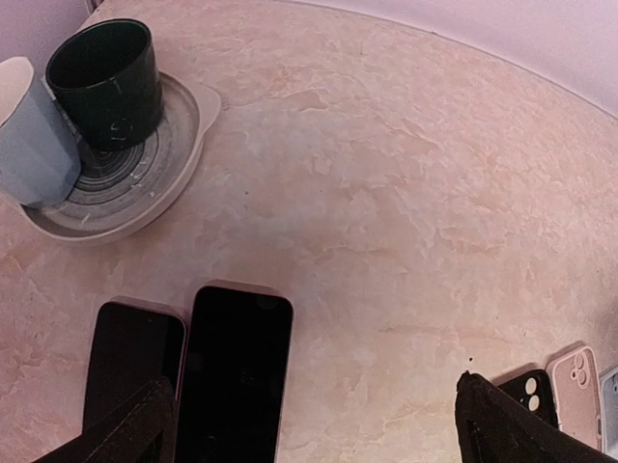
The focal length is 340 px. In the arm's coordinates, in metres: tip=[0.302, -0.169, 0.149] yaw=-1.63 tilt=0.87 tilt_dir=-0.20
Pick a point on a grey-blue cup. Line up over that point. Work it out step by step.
Grey-blue cup: pixel (29, 135)
Where the gripper would land: (281, 384)
Gap right in the picture ≈ -0.173 m
Gap up in the picture ≈ 0.133 m
Picture right, in the arm's axes = (cos(yaw), sin(yaw)) = (cos(-1.63), sin(-1.63)) = (-0.059, -0.998)
Picture up, in the arm's axes = (-sin(yaw), cos(yaw)) = (0.998, -0.059)
Move = gap right × picture right + gap up × picture up = -0.173 × (-0.059, -0.998) + 0.133 × (0.998, -0.059) = (0.143, 0.165) m
New position = tip + move = (0.302, -0.169) + (0.143, 0.165) = (0.445, -0.004) m
Length of the move = √(0.143² + 0.165²) = 0.218 m
Lined up already (within 0.02 m)? 0.218 ≥ 0.02, so no
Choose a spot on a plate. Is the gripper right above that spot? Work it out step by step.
Plate: pixel (179, 145)
Where the gripper would land: (281, 384)
Gap right in the picture ≈ -0.091 m
Gap up in the picture ≈ 0.187 m
Picture right, in the arm's axes = (cos(yaw), sin(yaw)) = (cos(-1.63), sin(-1.63)) = (-0.059, -0.998)
Picture up, in the arm's axes = (-sin(yaw), cos(yaw)) = (0.998, -0.059)
Move = gap right × picture right + gap up × picture up = -0.091 × (-0.059, -0.998) + 0.187 × (0.998, -0.059) = (0.192, 0.080) m
New position = tip + move = (0.302, -0.169) + (0.192, 0.080) = (0.494, -0.089) m
Length of the move = √(0.192² + 0.080²) = 0.208 m
Lined up (within 0.02 m)? 0.208 ≥ 0.02, so no
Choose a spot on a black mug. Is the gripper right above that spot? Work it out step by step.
Black mug: pixel (104, 81)
Where the gripper would land: (281, 384)
Gap right in the picture ≈ -0.131 m
Gap up in the picture ≈ 0.179 m
Picture right, in the arm's axes = (cos(yaw), sin(yaw)) = (cos(-1.63), sin(-1.63)) = (-0.059, -0.998)
Picture up, in the arm's axes = (-sin(yaw), cos(yaw)) = (0.998, -0.059)
Move = gap right × picture right + gap up × picture up = -0.131 × (-0.059, -0.998) + 0.179 × (0.998, -0.059) = (0.186, 0.120) m
New position = tip + move = (0.302, -0.169) + (0.186, 0.120) = (0.488, -0.049) m
Length of the move = √(0.186² + 0.120²) = 0.221 m
Lined up (within 0.02 m)? 0.221 ≥ 0.02, so no
